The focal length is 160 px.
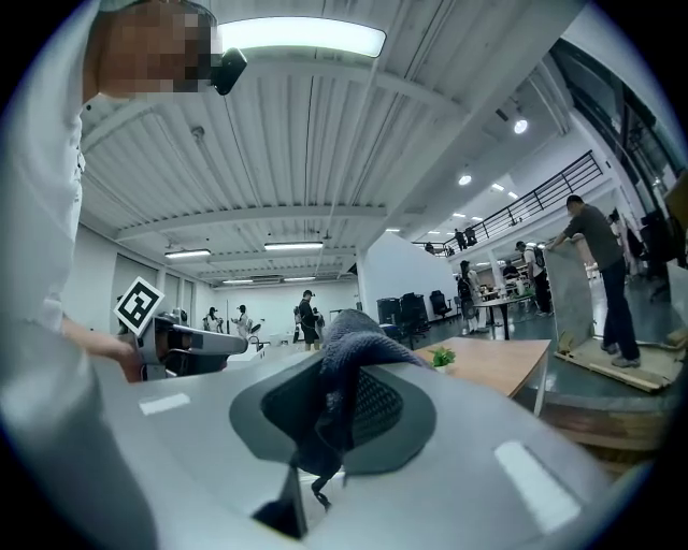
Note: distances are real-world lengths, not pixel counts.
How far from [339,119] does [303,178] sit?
916mm

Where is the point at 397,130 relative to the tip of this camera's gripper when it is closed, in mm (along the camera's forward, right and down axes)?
(1260, 618, -1560)

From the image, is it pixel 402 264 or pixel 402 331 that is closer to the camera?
pixel 402 331

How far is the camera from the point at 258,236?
3351 mm

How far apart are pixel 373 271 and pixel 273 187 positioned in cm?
336.6

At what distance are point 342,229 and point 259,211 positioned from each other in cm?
179.8

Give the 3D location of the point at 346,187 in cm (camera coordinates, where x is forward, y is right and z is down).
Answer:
(225.7, 9.7, -124.3)

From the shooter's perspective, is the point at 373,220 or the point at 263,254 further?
the point at 263,254

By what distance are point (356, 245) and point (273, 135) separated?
3.44 metres

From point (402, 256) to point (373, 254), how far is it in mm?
1170

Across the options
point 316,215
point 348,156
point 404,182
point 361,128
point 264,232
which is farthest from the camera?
point 264,232

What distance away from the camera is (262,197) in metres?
2.19

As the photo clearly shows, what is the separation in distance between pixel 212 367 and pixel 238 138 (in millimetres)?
2016

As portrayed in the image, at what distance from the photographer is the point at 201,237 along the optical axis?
2.92 m

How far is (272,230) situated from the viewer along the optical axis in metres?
3.19

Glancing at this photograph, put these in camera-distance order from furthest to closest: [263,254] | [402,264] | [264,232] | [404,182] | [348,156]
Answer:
[402,264] > [263,254] > [264,232] > [404,182] > [348,156]

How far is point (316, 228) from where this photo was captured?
132.27 inches

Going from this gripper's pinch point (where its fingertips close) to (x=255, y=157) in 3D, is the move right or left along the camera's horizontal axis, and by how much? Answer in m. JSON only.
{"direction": "left", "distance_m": 0.958}

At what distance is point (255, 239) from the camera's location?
341.6cm

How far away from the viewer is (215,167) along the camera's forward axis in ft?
4.80

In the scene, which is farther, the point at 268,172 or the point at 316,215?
the point at 316,215

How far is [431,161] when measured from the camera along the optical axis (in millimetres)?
1555

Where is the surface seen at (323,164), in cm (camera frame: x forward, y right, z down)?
(180.1, -21.1, -131.7)

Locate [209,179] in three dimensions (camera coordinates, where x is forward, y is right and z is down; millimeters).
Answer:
(1609, -1705, -1188)

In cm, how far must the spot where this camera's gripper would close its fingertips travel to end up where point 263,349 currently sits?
374.9

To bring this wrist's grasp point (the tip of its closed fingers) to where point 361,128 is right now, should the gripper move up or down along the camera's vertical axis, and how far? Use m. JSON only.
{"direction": "up", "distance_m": 1.522}

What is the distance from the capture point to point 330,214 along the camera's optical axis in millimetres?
2512
